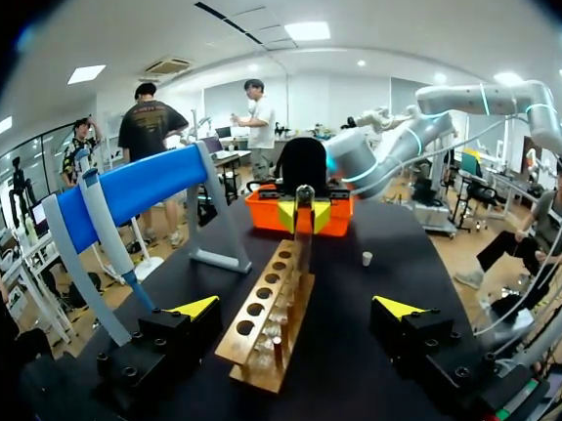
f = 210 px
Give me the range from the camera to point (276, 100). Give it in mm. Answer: 4897 mm, roughly.
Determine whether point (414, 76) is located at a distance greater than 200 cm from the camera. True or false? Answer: True
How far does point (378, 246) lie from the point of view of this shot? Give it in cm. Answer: That's 48.5 cm.
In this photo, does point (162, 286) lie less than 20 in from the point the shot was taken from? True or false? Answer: True
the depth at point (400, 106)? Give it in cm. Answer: Somewhere near 407.3 cm.
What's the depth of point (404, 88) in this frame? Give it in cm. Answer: About 385.0 cm.
